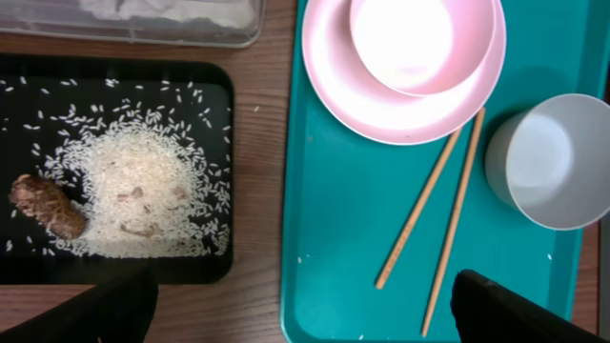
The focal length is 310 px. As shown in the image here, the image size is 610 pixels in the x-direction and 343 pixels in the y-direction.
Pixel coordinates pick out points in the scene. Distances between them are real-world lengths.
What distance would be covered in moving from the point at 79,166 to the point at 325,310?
27.3cm

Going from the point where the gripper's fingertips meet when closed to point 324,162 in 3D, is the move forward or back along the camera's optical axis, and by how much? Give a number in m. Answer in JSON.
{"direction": "forward", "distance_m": 0.206}

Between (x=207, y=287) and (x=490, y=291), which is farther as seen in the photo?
(x=207, y=287)

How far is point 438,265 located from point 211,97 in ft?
0.921

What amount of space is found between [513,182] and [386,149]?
137 mm

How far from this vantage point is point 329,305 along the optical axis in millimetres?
315

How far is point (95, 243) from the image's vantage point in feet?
0.946

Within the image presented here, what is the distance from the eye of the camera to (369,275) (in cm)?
31.5

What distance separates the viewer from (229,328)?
1.022 feet

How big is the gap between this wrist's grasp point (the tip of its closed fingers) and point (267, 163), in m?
0.211

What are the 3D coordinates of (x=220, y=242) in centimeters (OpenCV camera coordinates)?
(-8.2, 6.8, 30.0)

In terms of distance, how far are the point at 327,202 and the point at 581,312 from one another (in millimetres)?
311

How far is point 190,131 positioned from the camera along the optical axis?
287mm

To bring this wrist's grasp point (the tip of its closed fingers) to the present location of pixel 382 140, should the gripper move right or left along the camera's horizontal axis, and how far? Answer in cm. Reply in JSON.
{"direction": "right", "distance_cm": 7.2}

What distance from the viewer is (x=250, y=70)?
11.41 inches

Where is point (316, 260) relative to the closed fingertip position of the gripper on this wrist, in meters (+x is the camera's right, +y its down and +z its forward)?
(0.012, 0.054, 0.214)

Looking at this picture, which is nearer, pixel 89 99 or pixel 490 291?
pixel 490 291

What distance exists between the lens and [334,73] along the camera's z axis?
0.282 metres

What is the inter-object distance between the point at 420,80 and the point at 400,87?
0.068 ft

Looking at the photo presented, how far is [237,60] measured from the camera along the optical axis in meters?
0.288

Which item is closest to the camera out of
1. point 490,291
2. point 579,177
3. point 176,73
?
point 490,291

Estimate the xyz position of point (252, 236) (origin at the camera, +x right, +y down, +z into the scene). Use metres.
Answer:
(-0.053, 0.063, 0.304)

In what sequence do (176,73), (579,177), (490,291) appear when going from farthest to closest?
1. (579,177)
2. (176,73)
3. (490,291)

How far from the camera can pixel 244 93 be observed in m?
0.291

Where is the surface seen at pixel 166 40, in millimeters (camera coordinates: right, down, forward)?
(-125, -119, 276)

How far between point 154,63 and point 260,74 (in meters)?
0.092
